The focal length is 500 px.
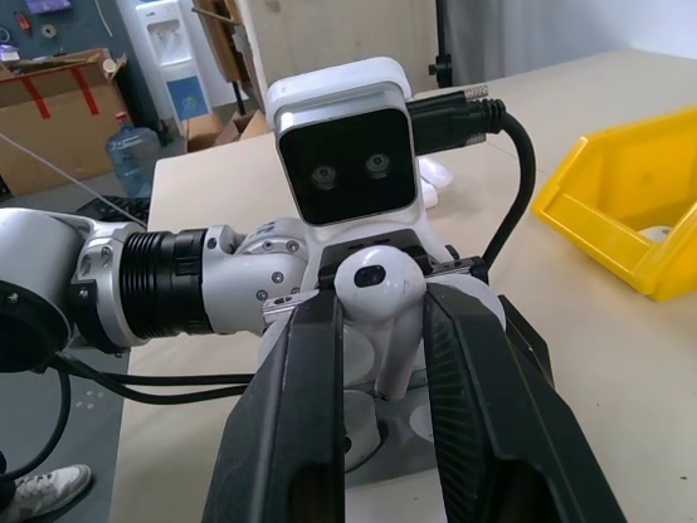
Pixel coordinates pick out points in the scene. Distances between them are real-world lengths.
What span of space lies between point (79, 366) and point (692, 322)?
1.177 feet

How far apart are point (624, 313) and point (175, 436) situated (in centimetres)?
29.9

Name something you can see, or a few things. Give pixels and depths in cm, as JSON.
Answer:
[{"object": "earbuds", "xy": [378, 288], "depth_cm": 9.7}]

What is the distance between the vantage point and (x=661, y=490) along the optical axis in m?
0.22

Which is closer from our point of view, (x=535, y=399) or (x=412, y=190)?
(x=535, y=399)

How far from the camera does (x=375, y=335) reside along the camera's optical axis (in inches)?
4.03

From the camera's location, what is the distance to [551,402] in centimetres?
6.4

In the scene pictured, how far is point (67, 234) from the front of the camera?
24.9cm

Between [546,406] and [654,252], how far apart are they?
27.8 centimetres

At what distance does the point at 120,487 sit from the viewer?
11.12 inches

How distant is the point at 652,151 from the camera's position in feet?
1.26

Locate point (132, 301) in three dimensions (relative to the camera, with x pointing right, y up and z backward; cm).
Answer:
(-10.2, -1.9, -23.6)

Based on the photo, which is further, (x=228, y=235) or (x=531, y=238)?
(x=531, y=238)

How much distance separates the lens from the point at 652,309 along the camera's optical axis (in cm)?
31.7

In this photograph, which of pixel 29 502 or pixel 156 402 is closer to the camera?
pixel 156 402

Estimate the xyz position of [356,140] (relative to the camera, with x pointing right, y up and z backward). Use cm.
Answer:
(0.3, 3.6, -14.8)

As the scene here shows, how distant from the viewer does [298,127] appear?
0.14 metres

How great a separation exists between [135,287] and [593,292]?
292 millimetres
